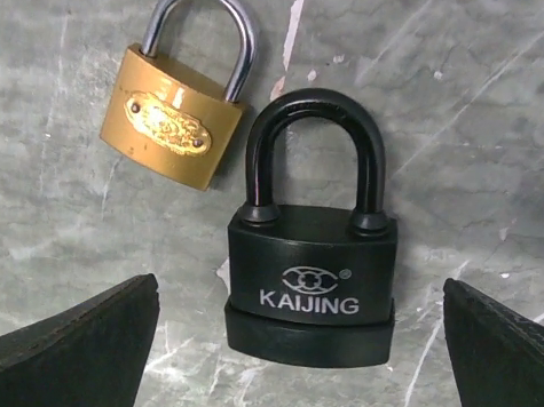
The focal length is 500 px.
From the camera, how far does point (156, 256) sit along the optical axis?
0.19 metres

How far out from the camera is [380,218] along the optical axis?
0.15 m

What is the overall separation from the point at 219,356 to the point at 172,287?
3.8cm

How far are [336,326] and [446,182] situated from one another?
0.06 meters

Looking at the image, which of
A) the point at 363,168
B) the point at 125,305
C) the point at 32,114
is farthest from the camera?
the point at 32,114

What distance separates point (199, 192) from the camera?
17.4cm

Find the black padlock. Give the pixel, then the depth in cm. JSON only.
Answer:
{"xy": [313, 279], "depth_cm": 14.8}

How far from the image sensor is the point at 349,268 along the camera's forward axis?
146mm

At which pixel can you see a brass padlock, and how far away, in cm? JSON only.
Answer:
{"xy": [171, 119], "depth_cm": 14.9}

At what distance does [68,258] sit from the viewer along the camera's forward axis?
0.20 meters

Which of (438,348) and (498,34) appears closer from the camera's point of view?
(498,34)

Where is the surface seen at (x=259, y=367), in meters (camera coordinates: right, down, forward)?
(-0.005, 0.070, 0.209)

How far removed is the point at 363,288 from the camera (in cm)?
14.9

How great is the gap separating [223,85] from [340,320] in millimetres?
81

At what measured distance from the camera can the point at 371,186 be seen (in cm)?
14.8

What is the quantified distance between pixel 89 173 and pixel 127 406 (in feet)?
0.28

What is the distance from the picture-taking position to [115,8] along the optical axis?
15.0 cm

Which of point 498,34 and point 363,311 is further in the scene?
point 363,311

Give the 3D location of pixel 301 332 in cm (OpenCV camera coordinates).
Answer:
(1.0, 4.1, 15.5)
